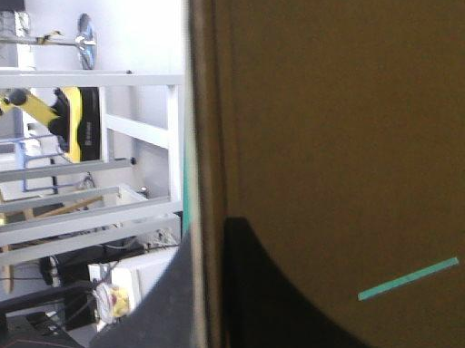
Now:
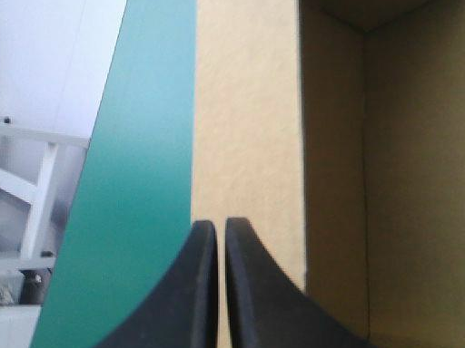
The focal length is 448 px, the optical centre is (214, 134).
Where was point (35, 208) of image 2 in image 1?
[172, 152]
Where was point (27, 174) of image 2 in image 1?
[158, 121]
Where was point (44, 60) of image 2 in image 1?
[146, 6]
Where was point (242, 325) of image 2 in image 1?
on the gripper
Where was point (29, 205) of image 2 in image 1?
[166, 150]
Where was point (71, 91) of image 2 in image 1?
[178, 30]
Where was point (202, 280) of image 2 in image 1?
on the gripper
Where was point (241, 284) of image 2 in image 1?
on the gripper
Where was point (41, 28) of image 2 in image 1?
out of view
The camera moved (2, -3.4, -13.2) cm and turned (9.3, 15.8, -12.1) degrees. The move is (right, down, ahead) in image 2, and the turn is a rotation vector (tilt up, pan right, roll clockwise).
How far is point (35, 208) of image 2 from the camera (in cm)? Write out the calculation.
Same point in image 1: (172, 152)
Lens distortion: small
Corrected for the turn = (172, 152) rotated by (-9.3, -15.8, 12.1) degrees = (28, 206)
Parallax in x = 28 - 35 = -7 px, too small to triangulate
Estimated depth ~ 190.7 cm
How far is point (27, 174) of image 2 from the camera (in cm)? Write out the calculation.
Same point in image 1: (158, 121)
Lens distortion: small
Corrected for the turn = (158, 121) rotated by (-9.3, -15.8, 12.1) degrees = (21, 169)
Parallax in x = 21 - 27 = -6 px, too small to triangulate
Estimated depth ~ 248.0 cm
